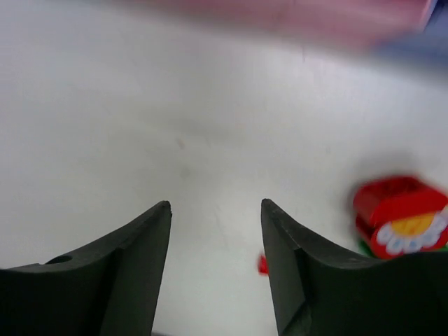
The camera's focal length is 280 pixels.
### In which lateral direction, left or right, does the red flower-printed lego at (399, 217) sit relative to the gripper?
My answer: right.

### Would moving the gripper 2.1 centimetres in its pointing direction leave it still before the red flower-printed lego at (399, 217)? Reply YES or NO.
YES

